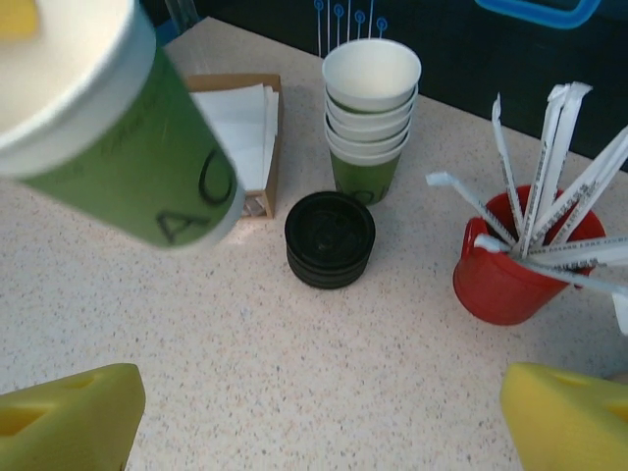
**Question:** how far away is the spot at (x=282, y=271) from the camera in this shot
**Answer:** 44.2 cm.

**Question:** Can you tell how far the spot at (x=562, y=340) is from the camera?
**Answer:** 38.3 cm.

**Question:** Between the spot at (x=316, y=266) and the spot at (x=285, y=205), which is nearer the lens?
**Answer:** The spot at (x=316, y=266).

**Question:** how far away is the spot at (x=426, y=195) from the camera in this shot
**Answer:** 48.6 cm.

**Question:** Which is closer to the camera if you compare the spot at (x=353, y=426) and the spot at (x=115, y=277)?
**Answer:** The spot at (x=353, y=426).

